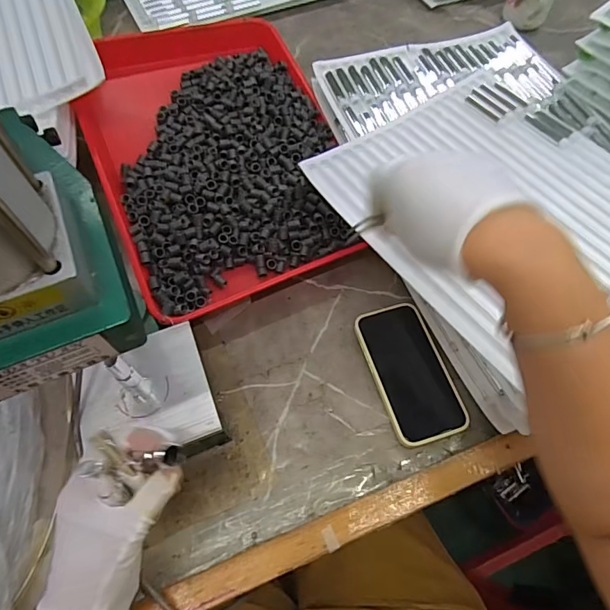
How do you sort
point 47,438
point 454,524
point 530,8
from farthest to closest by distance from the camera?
point 454,524, point 530,8, point 47,438

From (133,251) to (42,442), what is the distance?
216 millimetres

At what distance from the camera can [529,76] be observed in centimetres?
59.6

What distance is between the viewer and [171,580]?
382 millimetres

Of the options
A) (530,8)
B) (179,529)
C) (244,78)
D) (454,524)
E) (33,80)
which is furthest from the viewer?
(454,524)

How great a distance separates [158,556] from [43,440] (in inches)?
6.50

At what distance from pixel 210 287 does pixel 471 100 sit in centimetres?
39.9

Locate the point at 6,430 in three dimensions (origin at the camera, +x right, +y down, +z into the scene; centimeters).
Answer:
(-28.0, 11.8, 40.9)

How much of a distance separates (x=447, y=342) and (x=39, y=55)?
57.1 centimetres

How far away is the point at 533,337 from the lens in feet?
0.839

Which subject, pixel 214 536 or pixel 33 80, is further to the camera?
pixel 33 80

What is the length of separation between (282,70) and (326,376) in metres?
0.439

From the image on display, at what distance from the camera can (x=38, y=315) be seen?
0.210 m

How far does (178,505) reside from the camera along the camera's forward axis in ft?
1.349

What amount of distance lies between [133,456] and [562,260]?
0.306m

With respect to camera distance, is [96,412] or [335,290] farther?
[335,290]

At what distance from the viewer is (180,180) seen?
52.6cm

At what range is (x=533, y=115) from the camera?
53.8 centimetres

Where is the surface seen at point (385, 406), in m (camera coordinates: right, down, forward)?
(0.084, 0.106, 0.453)

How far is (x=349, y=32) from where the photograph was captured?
0.758 meters

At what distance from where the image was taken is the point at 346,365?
0.483 m

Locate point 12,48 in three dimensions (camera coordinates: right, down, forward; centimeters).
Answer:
(-34.6, -30.4, 51.5)

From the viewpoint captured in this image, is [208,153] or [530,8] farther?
[530,8]
